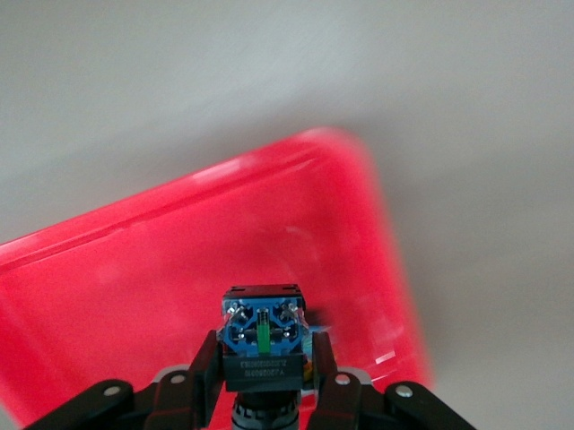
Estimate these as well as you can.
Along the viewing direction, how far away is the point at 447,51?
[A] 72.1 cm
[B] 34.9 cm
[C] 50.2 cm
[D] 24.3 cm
[D] 24.3 cm
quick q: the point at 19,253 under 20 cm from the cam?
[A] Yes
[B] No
[B] No
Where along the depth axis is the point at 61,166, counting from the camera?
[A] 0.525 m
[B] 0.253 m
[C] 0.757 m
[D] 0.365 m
[B] 0.253 m
